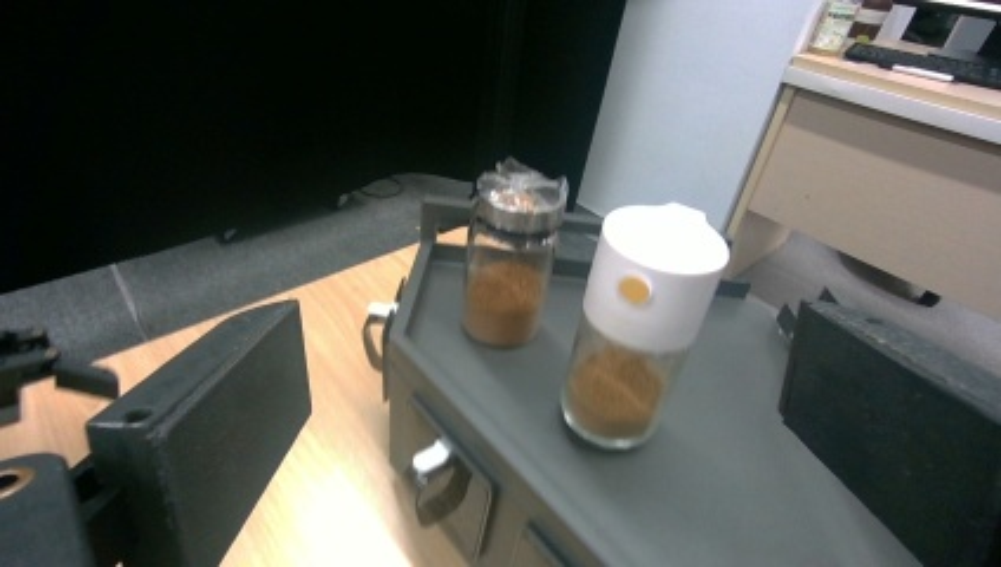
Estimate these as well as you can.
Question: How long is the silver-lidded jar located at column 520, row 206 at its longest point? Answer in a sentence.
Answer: The estimated length of the silver-lidded jar located at column 520, row 206 is 11.8 cm.

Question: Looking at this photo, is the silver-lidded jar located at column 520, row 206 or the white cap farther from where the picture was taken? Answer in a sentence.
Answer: Between the silver-lidded jar located at column 520, row 206 and the white cap, the greater distance from the camera belongs to the silver-lidded jar.

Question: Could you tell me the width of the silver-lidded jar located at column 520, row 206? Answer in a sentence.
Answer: The real-world width of the silver-lidded jar located at column 520, row 206 is close to 5.5 cm.

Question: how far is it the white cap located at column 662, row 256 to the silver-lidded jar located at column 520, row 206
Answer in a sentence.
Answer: The Euclidean distance from the white cap located at column 662, row 256 to the silver-lidded jar located at column 520, row 206 measures 10.1 cm.

